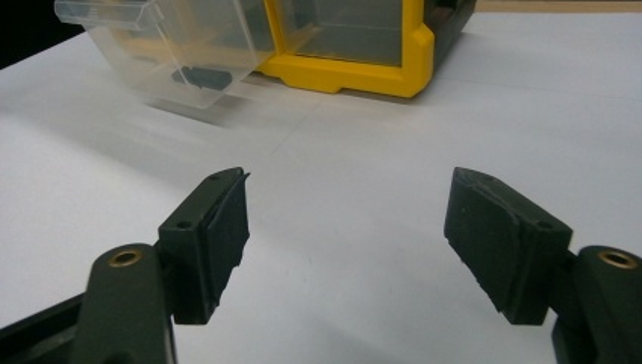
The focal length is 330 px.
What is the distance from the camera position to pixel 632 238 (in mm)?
157

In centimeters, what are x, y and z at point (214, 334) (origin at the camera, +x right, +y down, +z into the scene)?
(-5.0, 7.2, 15.4)

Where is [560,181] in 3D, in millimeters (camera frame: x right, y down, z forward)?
(137, 0, 186)

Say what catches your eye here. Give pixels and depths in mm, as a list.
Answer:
- drawer [173, 46]: 219 mm

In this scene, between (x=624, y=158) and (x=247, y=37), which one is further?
(x=247, y=37)

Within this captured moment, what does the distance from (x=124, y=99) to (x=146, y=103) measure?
3.5 cm

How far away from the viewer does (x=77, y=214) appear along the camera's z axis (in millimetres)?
228

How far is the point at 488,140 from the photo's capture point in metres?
0.219

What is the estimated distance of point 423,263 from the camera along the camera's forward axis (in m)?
0.164

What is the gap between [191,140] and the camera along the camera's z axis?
0.271 meters

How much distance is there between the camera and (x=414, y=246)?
17.1 cm

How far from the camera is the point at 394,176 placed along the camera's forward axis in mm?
208

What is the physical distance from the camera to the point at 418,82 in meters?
0.236

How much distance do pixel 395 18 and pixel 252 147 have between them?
5.41 inches

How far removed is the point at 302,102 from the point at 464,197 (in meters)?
0.215

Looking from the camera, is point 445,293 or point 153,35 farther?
point 153,35

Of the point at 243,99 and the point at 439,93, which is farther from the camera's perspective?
the point at 243,99

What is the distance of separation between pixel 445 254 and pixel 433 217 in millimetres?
23
